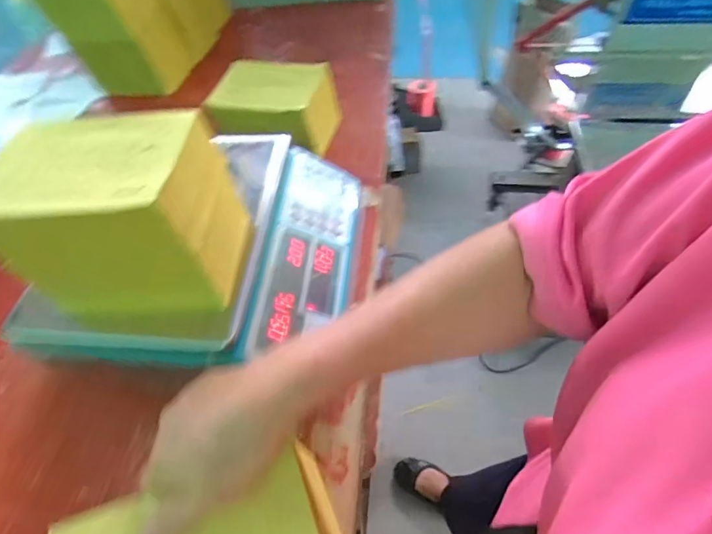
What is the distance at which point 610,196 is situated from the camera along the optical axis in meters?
0.26

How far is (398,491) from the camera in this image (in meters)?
1.15

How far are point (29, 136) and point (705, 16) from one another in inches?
52.24

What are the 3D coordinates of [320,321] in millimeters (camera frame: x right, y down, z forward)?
(-38, 56, 431)

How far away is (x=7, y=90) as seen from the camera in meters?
0.83

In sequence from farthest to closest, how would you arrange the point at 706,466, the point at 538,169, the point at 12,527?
the point at 538,169 > the point at 12,527 > the point at 706,466

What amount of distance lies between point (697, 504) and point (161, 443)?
0.27m

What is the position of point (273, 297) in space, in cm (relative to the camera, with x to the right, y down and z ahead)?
(-8.5, 3.1, 42.2)

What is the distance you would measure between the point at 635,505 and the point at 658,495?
0.043ft

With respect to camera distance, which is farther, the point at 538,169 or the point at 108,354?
the point at 538,169

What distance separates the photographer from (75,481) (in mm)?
390

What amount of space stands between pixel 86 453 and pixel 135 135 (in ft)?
1.02

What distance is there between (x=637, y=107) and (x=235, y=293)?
4.131 feet

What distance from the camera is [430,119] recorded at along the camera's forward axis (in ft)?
6.12

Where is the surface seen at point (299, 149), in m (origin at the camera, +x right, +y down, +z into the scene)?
(-0.074, -0.151, 0.533)

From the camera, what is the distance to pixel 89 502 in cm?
37.9

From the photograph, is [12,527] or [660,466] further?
[12,527]

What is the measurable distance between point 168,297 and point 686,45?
4.238ft

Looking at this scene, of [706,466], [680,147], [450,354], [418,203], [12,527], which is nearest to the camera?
[706,466]

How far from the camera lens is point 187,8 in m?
0.81

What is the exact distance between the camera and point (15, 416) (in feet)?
1.40

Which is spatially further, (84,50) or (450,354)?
(84,50)

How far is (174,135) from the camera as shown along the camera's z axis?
1.070 ft
